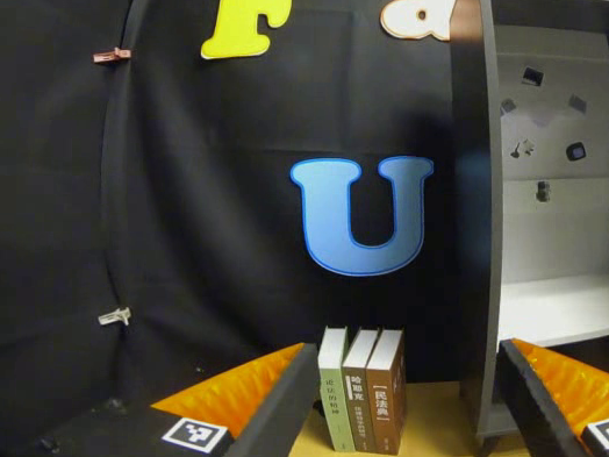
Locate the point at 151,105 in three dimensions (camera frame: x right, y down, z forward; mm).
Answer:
(-395, -315, 818)

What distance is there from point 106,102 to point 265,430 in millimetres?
936

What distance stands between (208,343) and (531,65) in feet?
3.437

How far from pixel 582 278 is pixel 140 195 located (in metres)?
1.020

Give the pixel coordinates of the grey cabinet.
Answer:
(475, 213)

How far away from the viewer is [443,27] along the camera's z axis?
719 mm

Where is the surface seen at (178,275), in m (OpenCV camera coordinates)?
(-0.312, 0.135, 0.871)

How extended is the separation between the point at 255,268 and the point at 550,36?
89.9cm

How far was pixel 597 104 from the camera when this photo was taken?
563 millimetres

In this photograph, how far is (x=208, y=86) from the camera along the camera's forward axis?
0.821m

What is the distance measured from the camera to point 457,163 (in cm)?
64.6

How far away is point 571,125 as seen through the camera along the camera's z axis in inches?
23.31

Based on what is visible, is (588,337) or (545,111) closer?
(588,337)

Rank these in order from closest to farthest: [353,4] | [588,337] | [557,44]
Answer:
1. [588,337]
2. [557,44]
3. [353,4]

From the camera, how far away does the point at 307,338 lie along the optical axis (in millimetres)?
893

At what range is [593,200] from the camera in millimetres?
603

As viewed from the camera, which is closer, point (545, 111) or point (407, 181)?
point (545, 111)

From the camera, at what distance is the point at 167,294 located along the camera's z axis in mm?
866
